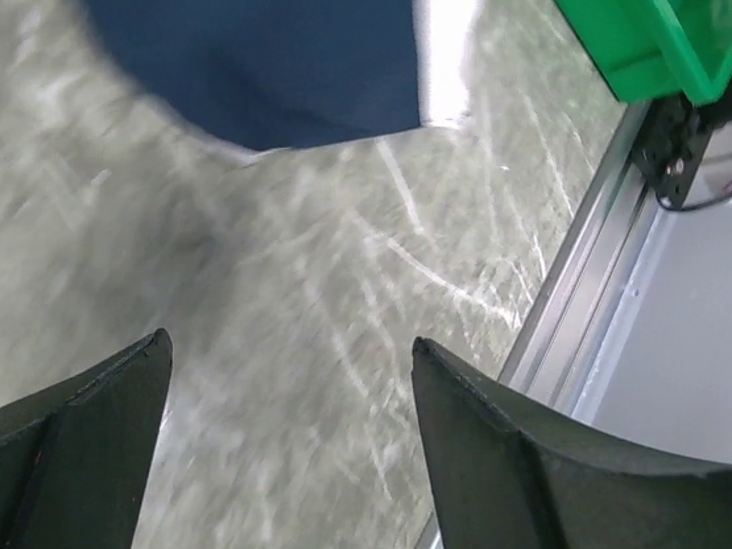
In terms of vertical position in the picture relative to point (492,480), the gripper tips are further up.
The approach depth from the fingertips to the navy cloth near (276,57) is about 165 mm.
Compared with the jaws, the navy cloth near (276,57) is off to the left.
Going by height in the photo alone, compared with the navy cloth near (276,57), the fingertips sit lower.
